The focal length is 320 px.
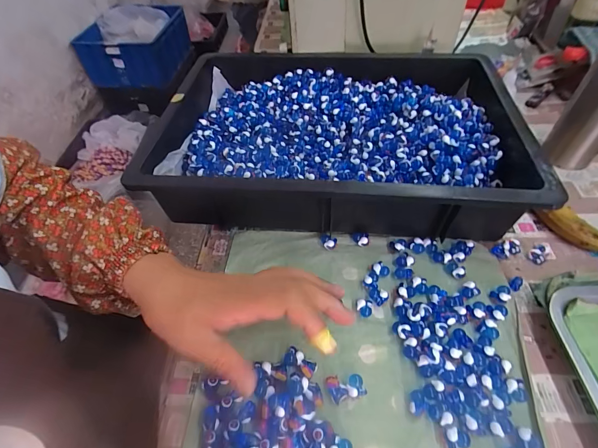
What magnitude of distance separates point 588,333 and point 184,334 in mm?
362

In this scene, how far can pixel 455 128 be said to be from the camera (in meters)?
0.393

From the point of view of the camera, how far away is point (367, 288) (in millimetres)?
343

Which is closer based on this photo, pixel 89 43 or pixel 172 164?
pixel 172 164

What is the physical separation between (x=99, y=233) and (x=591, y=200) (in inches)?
22.11

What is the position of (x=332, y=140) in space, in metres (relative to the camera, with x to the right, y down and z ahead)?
(0.049, -0.123, 0.472)

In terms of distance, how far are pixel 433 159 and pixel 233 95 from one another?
338mm

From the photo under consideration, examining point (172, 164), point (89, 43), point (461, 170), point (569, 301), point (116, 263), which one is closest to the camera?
point (116, 263)

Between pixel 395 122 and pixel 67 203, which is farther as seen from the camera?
pixel 395 122

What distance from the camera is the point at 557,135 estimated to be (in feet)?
1.430

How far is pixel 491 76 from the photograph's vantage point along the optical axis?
44.5cm

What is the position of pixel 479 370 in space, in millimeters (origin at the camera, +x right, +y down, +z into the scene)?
(160, 130, 284)

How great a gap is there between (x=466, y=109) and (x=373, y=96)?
0.127 metres

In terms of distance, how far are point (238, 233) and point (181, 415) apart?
20.4cm

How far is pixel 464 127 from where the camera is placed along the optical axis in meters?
0.399

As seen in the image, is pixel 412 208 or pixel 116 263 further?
pixel 412 208

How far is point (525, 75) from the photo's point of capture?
0.566 meters

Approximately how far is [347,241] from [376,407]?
178 mm

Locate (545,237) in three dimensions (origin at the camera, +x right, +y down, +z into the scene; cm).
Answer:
(29.0, 1.5, 37.8)

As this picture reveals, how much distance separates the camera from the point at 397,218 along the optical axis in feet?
1.186

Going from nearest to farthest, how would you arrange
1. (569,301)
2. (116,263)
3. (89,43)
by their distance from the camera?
(116,263)
(569,301)
(89,43)

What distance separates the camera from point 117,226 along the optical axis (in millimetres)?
294

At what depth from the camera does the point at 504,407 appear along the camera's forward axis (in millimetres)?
264
